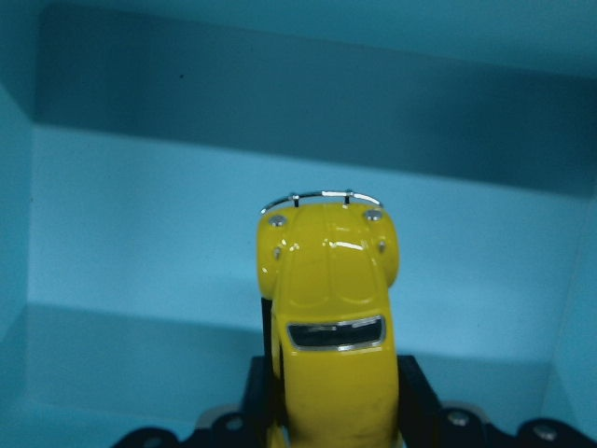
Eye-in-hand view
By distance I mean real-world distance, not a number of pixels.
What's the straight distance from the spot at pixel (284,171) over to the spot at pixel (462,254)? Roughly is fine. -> 0.11m.
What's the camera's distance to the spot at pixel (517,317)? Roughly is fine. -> 0.24m.
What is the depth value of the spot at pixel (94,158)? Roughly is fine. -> 0.23m.
